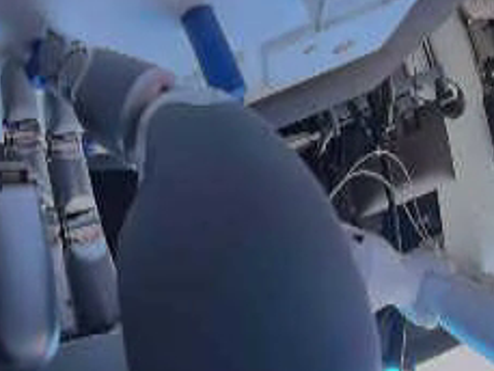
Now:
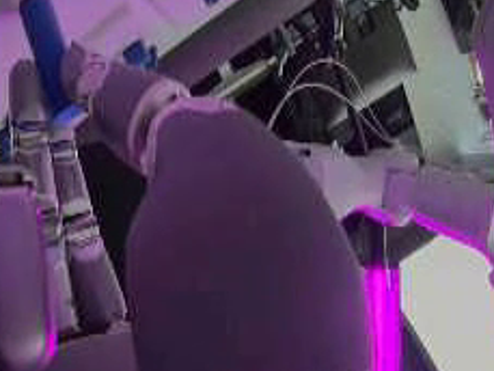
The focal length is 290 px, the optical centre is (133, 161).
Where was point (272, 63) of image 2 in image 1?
[316, 139]
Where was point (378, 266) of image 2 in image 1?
[393, 363]
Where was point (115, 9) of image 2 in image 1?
[234, 54]
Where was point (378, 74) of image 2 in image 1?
[417, 173]
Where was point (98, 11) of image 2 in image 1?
hidden
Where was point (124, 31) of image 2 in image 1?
hidden
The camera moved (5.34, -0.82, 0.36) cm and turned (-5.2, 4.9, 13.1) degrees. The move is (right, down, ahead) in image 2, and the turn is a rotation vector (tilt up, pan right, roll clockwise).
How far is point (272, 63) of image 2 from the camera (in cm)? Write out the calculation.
Same point in image 1: (316, 139)
Lens distortion: too large to triangulate
Depth by eye ~ 151.3 cm
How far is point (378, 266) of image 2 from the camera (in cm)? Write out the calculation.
Same point in image 1: (393, 363)
Lens distortion: too large to triangulate
Depth by eye ~ 61.9 cm
